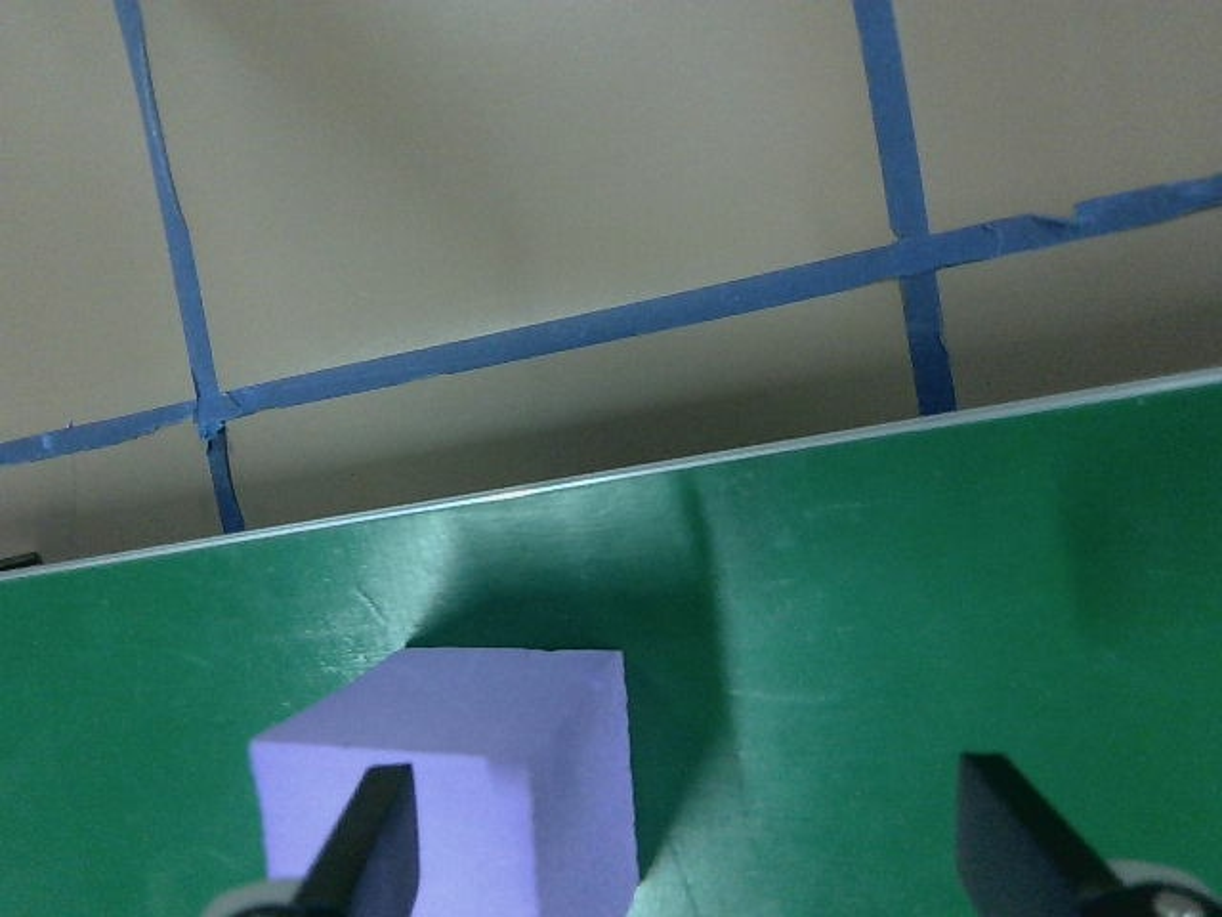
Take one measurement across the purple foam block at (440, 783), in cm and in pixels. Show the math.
True span: about 8.4 cm
Edges: (256, 783), (631, 783)
Apparent span = 631 - 256 = 375 px
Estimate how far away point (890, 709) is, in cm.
19.8
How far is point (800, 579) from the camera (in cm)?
20.0
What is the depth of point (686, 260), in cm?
26.8
